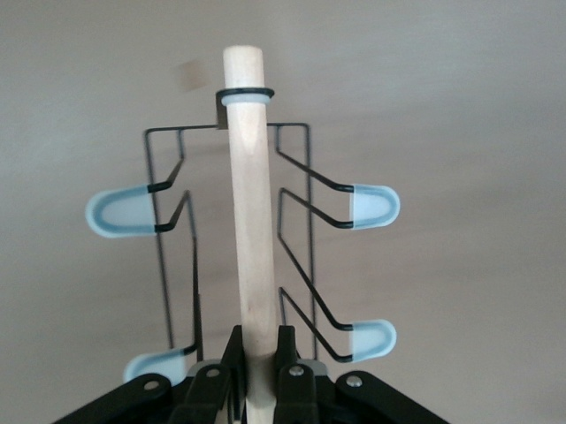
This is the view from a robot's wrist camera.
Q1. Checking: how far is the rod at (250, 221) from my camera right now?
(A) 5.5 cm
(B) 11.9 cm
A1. (B) 11.9 cm

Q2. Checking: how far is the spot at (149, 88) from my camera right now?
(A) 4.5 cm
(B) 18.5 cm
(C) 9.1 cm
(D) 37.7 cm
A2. (D) 37.7 cm

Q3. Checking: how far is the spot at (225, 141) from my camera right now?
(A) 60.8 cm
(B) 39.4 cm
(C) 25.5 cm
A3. (B) 39.4 cm

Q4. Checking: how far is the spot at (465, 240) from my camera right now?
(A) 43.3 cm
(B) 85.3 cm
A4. (A) 43.3 cm

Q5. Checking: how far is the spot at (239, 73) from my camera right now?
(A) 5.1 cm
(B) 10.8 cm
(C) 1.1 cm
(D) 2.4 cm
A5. (B) 10.8 cm

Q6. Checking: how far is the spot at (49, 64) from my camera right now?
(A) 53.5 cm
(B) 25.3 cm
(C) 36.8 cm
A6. (C) 36.8 cm

